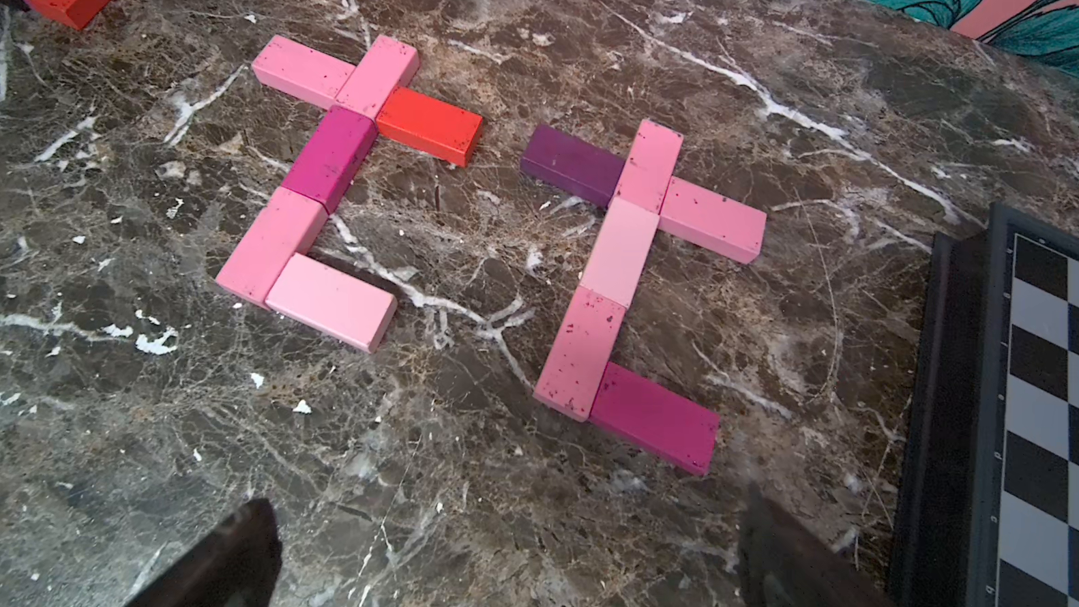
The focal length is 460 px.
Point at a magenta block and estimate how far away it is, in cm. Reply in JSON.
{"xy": [672, 427], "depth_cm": 22.8}
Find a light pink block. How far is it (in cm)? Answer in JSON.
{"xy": [390, 63], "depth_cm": 30.0}
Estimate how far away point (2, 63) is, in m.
0.298
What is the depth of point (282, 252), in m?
0.248
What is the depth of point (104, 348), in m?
0.237
